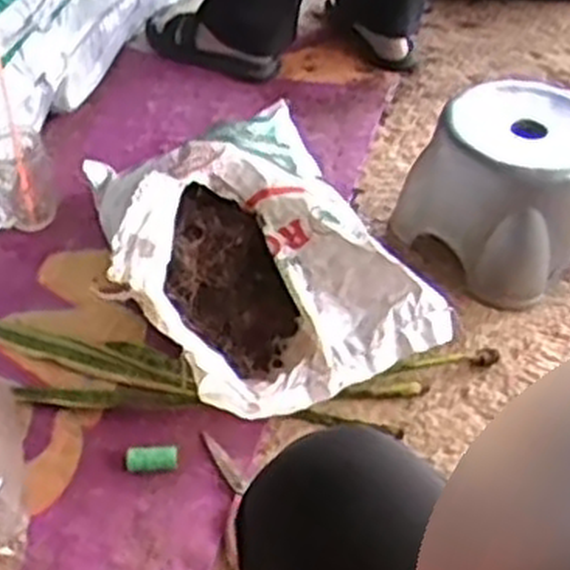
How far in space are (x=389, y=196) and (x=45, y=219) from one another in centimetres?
46.1

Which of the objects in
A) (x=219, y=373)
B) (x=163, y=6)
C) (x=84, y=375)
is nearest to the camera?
(x=219, y=373)

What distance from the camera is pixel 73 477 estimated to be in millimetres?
918

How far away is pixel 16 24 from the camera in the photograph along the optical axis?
1186 mm

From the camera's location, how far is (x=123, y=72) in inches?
55.76

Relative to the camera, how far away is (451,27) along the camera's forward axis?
151.9cm

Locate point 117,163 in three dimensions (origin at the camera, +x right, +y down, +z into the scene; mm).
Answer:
(-240, -173, 1295)

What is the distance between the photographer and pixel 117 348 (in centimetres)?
102.1

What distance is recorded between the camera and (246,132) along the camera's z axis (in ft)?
3.800

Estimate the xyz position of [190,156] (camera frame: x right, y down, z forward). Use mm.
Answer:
(-114, -155, 1088)

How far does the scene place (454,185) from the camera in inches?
42.55

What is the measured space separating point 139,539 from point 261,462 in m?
0.147

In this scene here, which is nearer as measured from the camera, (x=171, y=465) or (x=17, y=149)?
(x=171, y=465)

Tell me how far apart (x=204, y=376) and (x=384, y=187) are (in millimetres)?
460

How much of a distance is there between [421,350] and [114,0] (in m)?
0.811

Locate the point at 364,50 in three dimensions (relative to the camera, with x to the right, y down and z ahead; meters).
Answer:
(0.133, -0.394, 1.518)

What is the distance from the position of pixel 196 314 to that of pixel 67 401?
168 millimetres

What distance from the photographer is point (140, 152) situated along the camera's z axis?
1.293m

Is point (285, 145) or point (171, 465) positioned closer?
point (171, 465)

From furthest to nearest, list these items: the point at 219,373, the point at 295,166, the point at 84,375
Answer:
1. the point at 295,166
2. the point at 84,375
3. the point at 219,373

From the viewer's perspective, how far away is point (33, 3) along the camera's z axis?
1219 mm

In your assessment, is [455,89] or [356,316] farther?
[455,89]

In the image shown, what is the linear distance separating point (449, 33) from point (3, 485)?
107.3 centimetres
